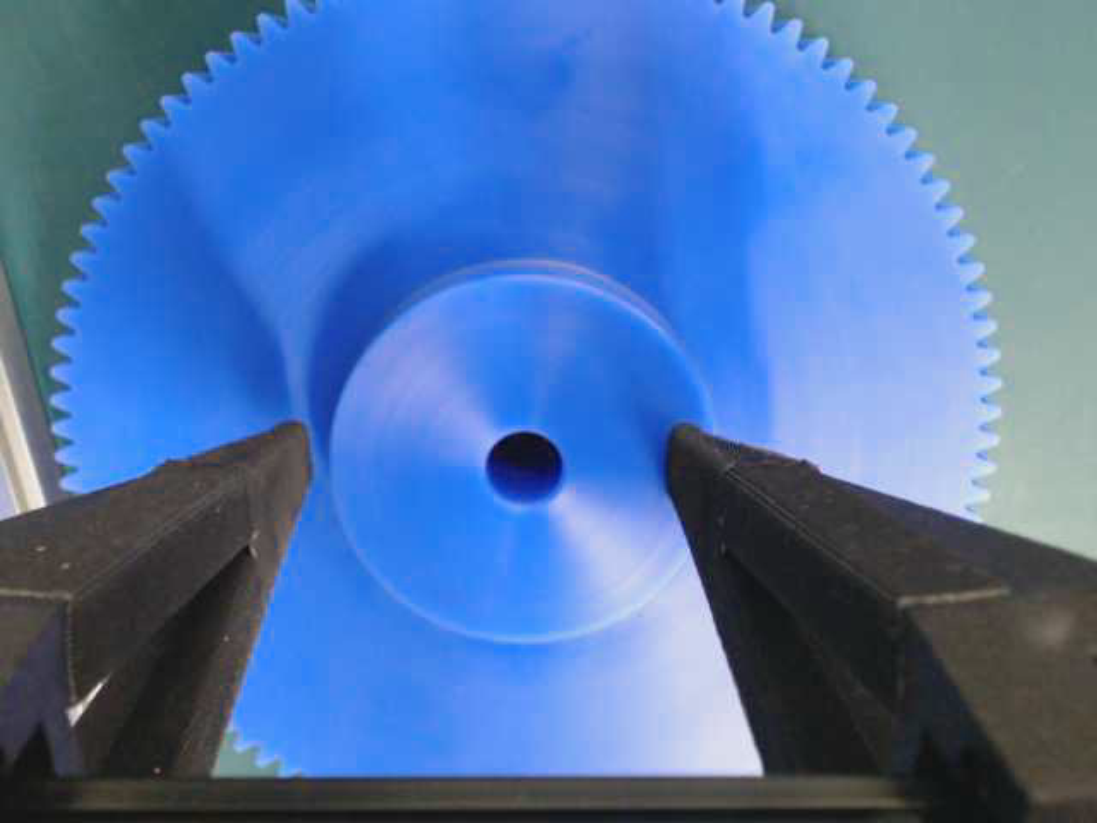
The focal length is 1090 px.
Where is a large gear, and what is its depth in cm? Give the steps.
Location: (513, 191)
Opposite edges: (64, 388), (995, 388)
Size in the image = 995 - 64 = 931 px
Physical size ≈ 14.6 cm
Distance = focal length · physical size / size in the image = 1090 · 14.6 / 931 = 17.1 cm
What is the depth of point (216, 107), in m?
0.157
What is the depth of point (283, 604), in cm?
18.0
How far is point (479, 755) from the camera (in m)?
0.190
